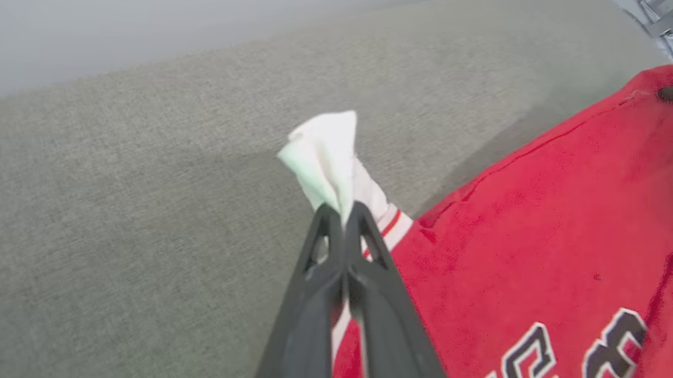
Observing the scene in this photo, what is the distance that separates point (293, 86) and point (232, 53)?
1.98 inches

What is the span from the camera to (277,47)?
0.284 meters

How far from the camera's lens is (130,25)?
1.240 feet

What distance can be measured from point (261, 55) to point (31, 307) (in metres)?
0.202

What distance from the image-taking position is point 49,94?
227 mm

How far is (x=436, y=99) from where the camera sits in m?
0.303

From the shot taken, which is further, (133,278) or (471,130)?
(471,130)

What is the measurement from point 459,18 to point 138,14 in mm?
317

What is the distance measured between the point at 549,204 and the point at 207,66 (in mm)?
262

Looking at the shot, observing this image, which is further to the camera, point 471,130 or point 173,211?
point 471,130

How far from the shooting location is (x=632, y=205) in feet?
0.974

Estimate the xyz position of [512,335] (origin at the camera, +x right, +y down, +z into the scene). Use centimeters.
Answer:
(10.4, 8.7, 22.8)

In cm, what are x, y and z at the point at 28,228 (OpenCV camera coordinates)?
(-15.6, 2.0, 19.3)

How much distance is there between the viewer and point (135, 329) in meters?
0.188

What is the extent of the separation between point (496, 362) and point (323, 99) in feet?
0.656

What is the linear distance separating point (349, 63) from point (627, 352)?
28.2 centimetres

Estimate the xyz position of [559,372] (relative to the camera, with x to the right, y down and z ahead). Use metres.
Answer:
(0.133, 0.110, 0.230)

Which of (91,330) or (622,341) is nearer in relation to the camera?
(91,330)

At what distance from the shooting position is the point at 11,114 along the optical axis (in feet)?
0.707

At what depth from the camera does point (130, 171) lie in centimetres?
22.2

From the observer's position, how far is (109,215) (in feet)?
0.681
